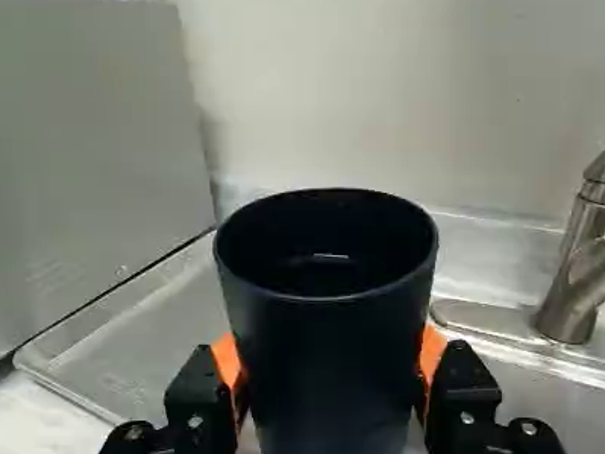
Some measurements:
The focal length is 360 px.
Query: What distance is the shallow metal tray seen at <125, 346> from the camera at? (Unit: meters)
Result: 0.391 m
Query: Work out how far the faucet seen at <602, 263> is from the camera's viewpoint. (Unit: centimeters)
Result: 27.7 cm
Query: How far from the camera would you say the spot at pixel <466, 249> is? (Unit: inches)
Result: 17.9 in
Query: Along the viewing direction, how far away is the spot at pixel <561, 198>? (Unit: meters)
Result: 0.406 m
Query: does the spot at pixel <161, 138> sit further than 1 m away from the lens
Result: no
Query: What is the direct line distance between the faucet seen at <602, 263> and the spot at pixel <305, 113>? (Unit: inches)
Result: 15.2 in
